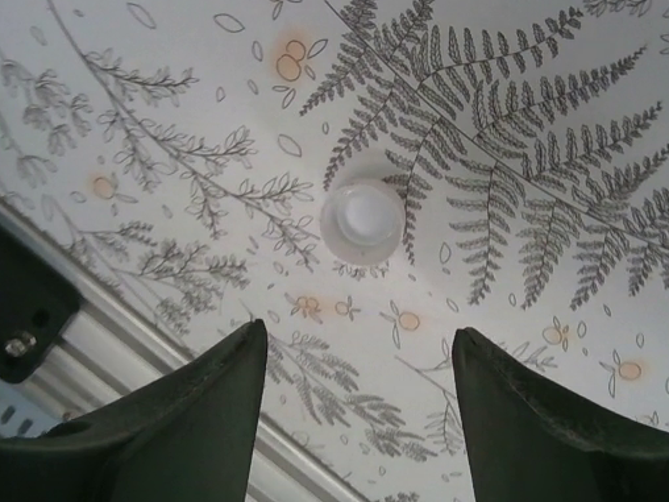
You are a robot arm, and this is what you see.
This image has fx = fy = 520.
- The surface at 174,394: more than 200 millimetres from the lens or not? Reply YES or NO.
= NO
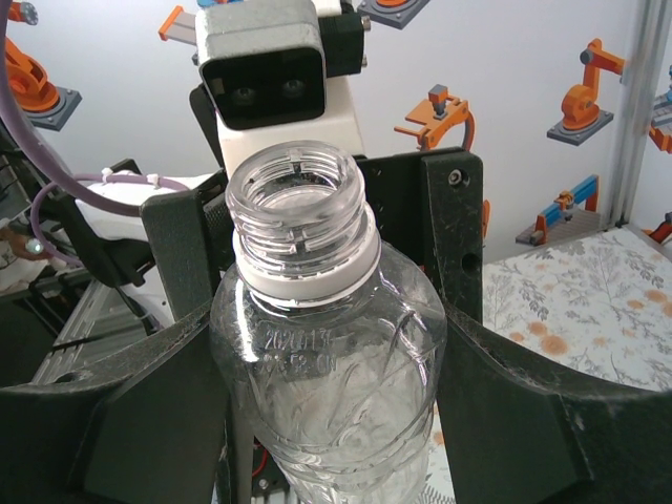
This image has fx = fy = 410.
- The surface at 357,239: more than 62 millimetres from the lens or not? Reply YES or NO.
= YES
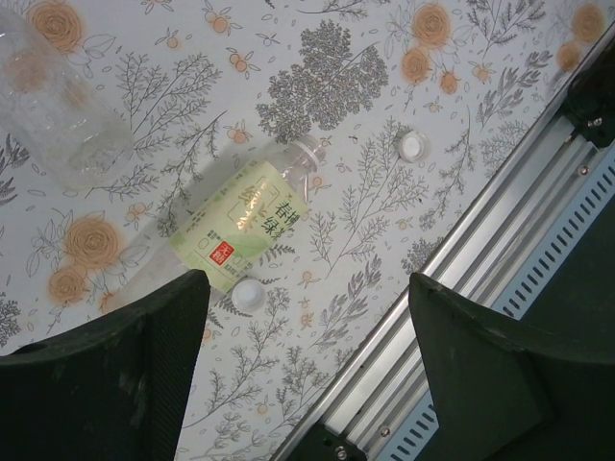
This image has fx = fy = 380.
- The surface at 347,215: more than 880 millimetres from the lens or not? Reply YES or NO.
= NO
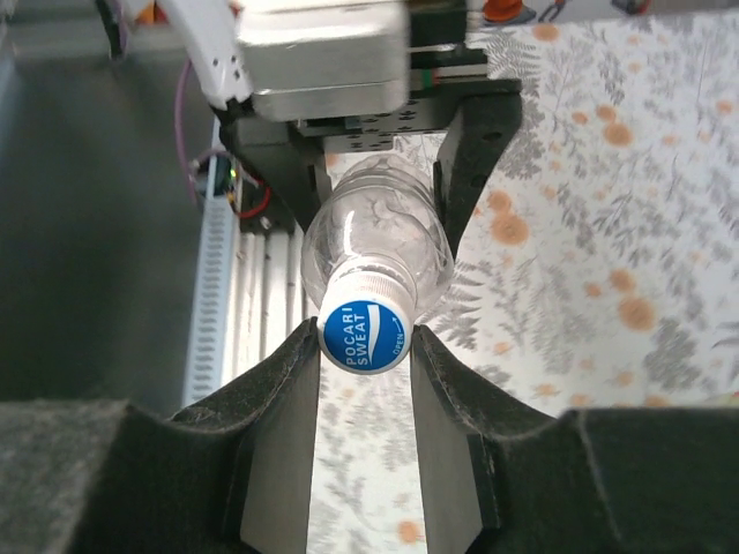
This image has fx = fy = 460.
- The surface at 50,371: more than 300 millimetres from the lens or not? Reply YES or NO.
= YES
